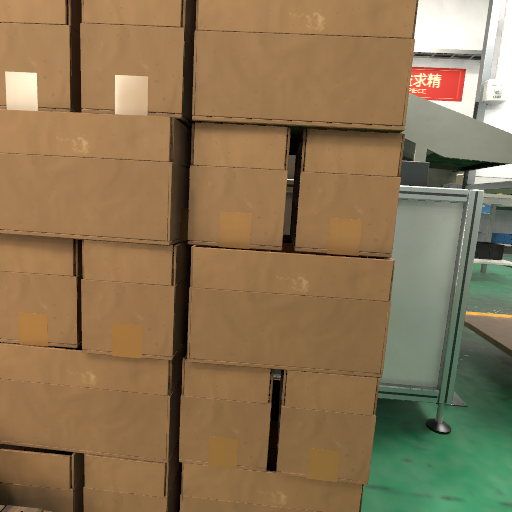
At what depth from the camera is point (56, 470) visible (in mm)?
610

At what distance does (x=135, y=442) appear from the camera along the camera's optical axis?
60.2 centimetres

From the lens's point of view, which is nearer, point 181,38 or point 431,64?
point 181,38

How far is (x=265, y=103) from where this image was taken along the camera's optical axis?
516 millimetres

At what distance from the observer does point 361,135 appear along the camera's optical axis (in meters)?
0.529

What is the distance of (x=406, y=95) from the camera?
50.4cm

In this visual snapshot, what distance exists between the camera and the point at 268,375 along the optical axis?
572 mm

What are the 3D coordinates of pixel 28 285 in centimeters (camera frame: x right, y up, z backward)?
(-36.7, -4.8, -58.2)

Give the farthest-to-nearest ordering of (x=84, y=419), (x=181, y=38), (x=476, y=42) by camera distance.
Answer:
(x=476, y=42)
(x=84, y=419)
(x=181, y=38)

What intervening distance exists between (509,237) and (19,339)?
21.889 ft

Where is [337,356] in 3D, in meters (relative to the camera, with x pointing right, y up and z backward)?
(0.125, -0.155, -0.555)

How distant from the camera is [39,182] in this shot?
54.0cm

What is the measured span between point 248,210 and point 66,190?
0.273 meters

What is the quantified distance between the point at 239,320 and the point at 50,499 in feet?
1.513

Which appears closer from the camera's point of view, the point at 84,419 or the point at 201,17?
the point at 201,17

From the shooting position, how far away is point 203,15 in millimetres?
504

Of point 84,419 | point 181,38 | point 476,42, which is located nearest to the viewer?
point 181,38

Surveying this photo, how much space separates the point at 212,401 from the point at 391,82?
0.550 meters

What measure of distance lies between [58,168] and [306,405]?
0.523 m

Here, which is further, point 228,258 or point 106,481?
point 106,481

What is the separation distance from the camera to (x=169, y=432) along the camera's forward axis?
0.595 meters

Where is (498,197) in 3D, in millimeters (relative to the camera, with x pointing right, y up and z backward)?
(2170, 524, -3231)

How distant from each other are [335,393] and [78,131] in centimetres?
55.1
